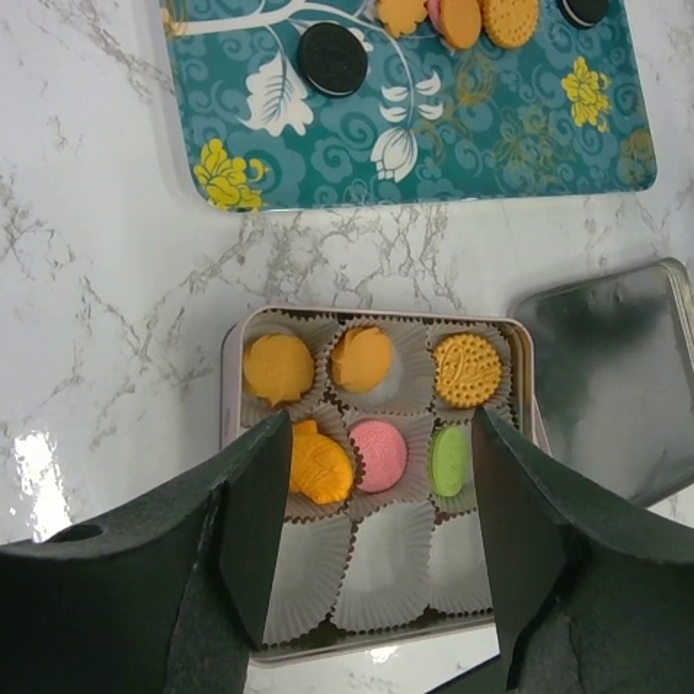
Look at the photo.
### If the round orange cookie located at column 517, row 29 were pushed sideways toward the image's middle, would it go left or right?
left

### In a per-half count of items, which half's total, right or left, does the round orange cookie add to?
right

